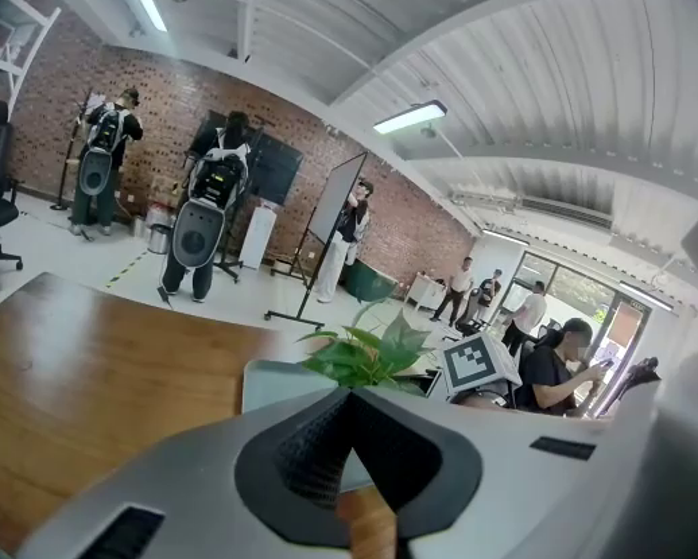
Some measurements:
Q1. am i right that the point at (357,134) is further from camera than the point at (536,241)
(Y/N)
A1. N.

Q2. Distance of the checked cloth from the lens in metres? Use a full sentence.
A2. I'd need a view that shows the checked cloth, and this one doesn't.

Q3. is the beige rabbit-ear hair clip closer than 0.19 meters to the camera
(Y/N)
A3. I can't see the beige rabbit-ear hair clip here.

